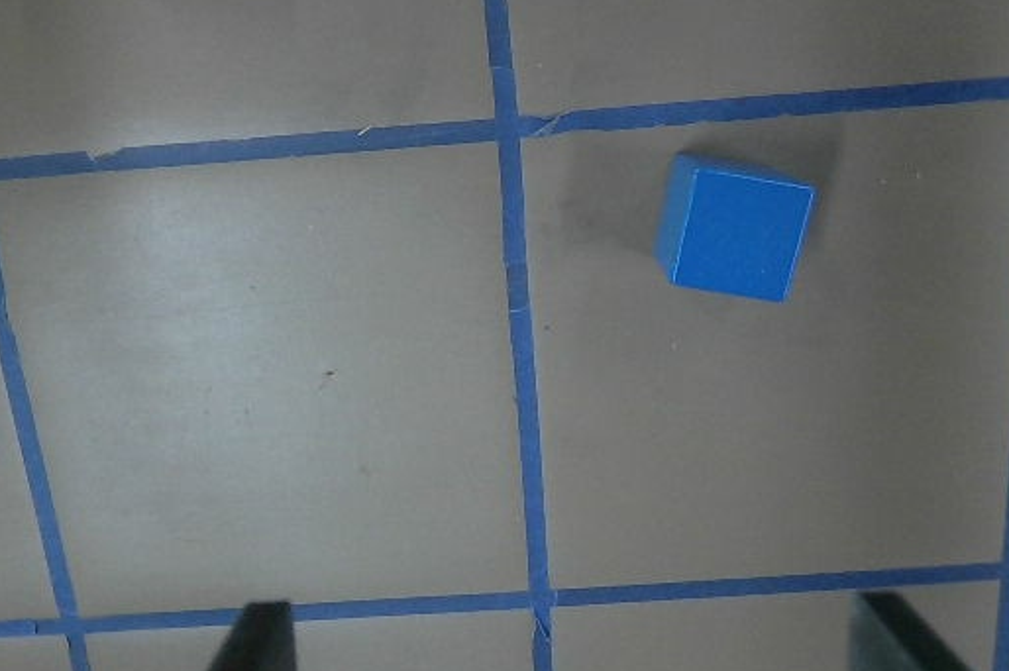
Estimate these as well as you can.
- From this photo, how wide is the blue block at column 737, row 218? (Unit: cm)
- ~5.7 centimetres
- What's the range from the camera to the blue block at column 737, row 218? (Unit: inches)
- ~14.3 inches
